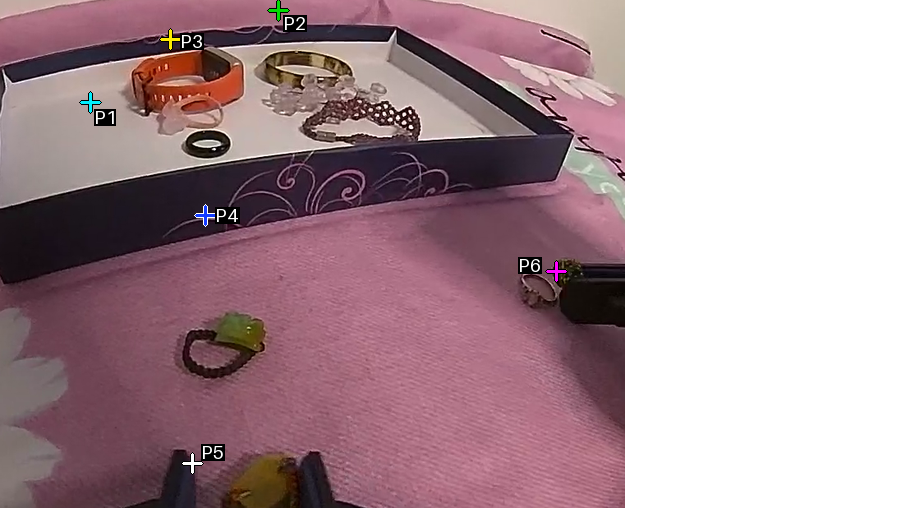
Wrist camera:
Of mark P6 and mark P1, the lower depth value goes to mark P6.
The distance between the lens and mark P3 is 309 mm.
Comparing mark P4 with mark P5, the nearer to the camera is mark P5.
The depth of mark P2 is 407 mm.
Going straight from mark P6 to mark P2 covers 331 mm.
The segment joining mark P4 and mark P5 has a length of 100 mm.
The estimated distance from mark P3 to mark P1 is 72 mm.
